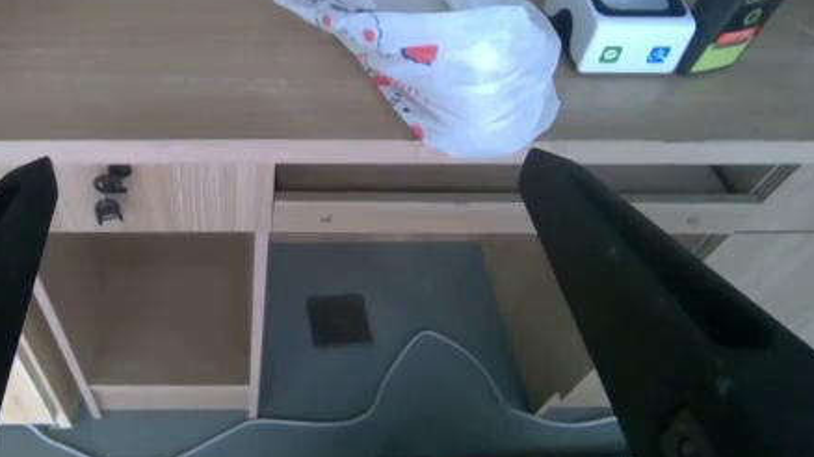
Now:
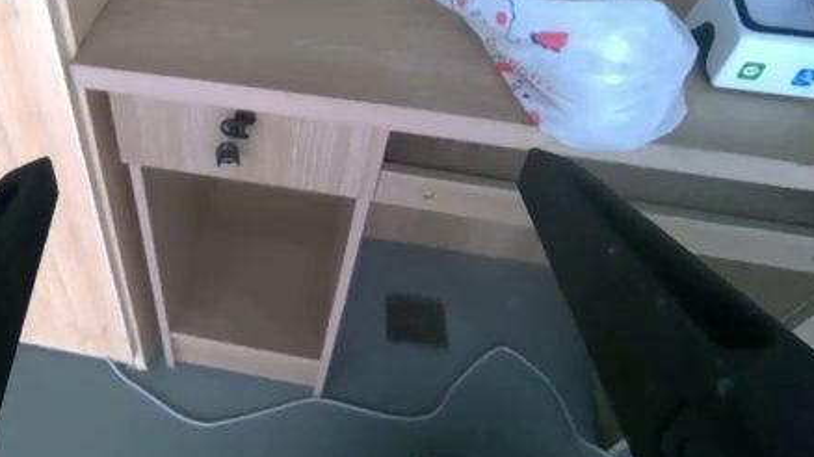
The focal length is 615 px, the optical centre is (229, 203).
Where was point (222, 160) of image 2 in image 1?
[103, 217]
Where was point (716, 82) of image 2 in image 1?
[581, 68]
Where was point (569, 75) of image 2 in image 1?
[444, 87]
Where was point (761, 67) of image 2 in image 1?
[618, 50]
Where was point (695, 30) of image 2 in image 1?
[555, 18]
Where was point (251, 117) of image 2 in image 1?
[127, 170]
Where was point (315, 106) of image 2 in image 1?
[191, 150]
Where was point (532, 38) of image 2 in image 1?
[402, 53]
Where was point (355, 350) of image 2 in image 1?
[284, 362]
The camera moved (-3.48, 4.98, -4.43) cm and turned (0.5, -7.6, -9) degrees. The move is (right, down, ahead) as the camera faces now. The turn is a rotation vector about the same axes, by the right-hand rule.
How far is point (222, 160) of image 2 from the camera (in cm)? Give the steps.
In image 1: (103, 217)
Lens distortion: small
Corrected for the turn = (103, 217) rotated by (-0.5, 7.6, 9) degrees = (185, 209)
Shift in y = 209 - 160 = 49 px
Pixels from centre = 209 - 203 = 6 px
Depth = (focal length * move down - pixels from centre * move ahead) / shift = (615 * 4.98 - 6 * (-4.43)) / 49 = (3062.7 - (-26.58)) / 49 = 3089.28 / 49 = 63.0 cm
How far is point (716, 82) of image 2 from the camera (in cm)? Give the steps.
In image 1: (581, 68)
Lens distortion: small
Corrected for the turn = (581, 68) rotated by (-0.5, 7.6, 9) degrees = (717, 130)
Shift in y = 130 - 82 = 48 px
Pixels from centre = 130 - 203 = -73 px
Depth = (focal length * move down - pixels from centre * move ahead) / shift = (615 * 4.98 - (-73) * (-4.43)) / 48 = (3062.7 - 323.39) / 48 = 2739.31 / 48 = 57.1 cm
